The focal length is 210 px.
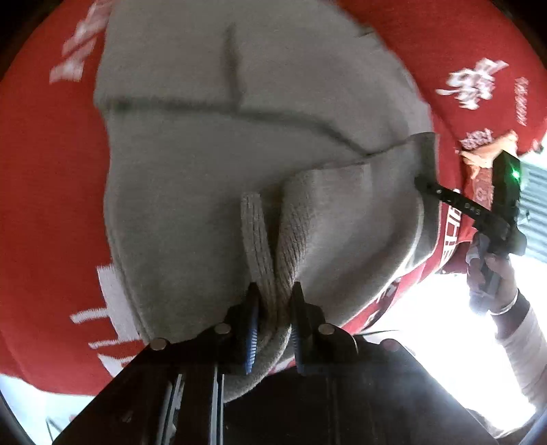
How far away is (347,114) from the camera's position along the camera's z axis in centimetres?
13.8

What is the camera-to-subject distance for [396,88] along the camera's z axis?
0.596 feet

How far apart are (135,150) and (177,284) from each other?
2.82 inches

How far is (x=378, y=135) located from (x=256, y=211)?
0.468ft

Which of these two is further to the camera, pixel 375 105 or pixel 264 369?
pixel 375 105

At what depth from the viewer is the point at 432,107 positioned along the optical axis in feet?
1.11

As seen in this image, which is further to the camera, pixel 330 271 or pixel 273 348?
pixel 330 271

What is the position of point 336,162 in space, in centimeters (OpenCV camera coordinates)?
(4.7, -5.2, 14.6)

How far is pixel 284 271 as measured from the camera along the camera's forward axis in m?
0.12

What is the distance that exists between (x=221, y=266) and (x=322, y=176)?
85mm

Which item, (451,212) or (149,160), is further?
(451,212)

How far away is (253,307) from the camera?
93 millimetres

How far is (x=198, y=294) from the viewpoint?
10.6 centimetres

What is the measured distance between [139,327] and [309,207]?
0.13m

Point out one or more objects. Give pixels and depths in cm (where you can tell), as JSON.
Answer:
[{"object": "bunched ribbed hem", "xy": [260, 239], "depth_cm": 11.3}, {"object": "red cloth", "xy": [44, 205]}, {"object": "small grey fleece garment", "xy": [222, 170], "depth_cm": 10.5}]

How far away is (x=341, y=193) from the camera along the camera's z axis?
14.5 cm

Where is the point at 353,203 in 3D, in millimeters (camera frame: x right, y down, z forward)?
(62, -22, 155)

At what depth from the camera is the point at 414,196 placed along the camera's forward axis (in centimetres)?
21.2
